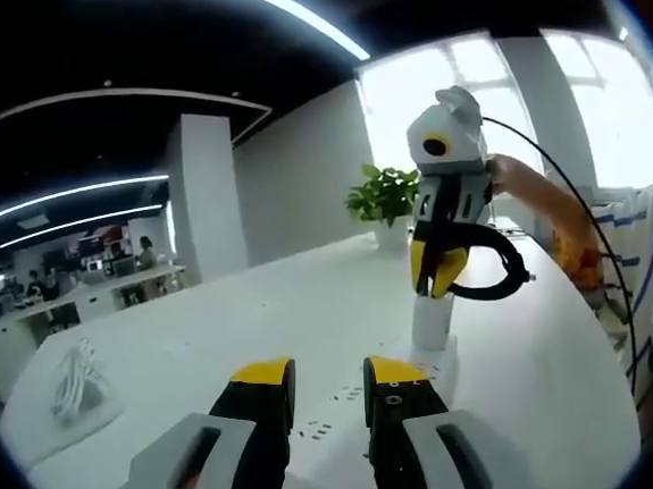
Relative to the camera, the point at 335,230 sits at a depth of two hundred seventy-four centimetres.
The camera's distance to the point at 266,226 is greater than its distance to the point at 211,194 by ninety-two centimetres.
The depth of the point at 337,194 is two hundred sixty-four centimetres.
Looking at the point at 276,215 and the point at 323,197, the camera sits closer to the point at 323,197.
